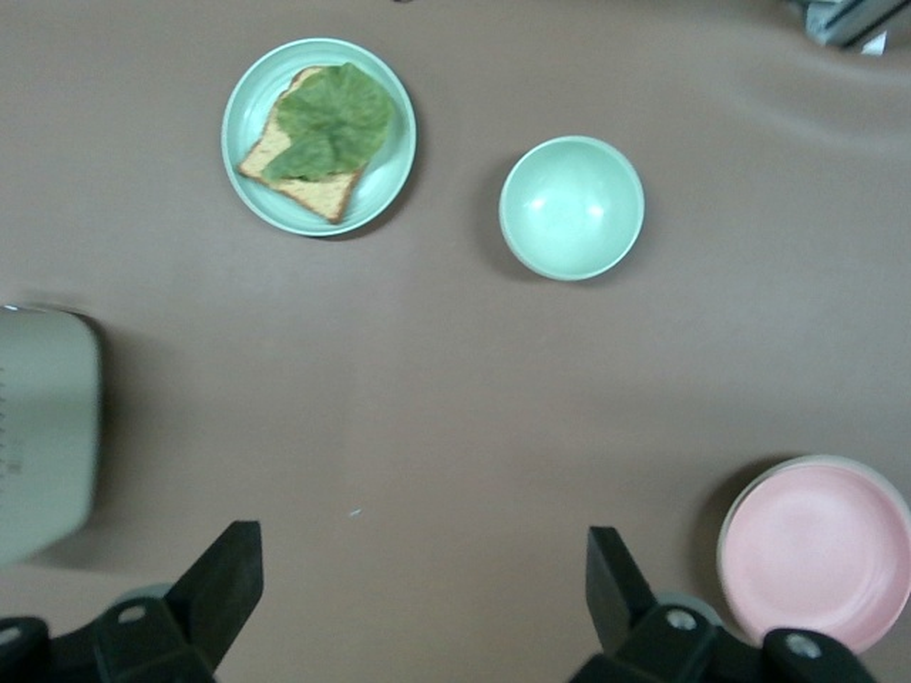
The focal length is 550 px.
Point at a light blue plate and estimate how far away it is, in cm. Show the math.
Pixel: (266, 78)
Endpoints: (249, 206), (388, 67)
Size in pixels = √((388 − 249)² + (206 − 67)²) = 197 px
Physical size ≈ 20.2 cm
Distance = focal length × physical size / size in pixels = 550 × 20.2 / 197 = 56.4 cm
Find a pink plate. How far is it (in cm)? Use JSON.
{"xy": [814, 547], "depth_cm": 56.5}
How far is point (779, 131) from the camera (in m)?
0.565
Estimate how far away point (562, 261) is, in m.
0.560
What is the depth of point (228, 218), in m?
0.591
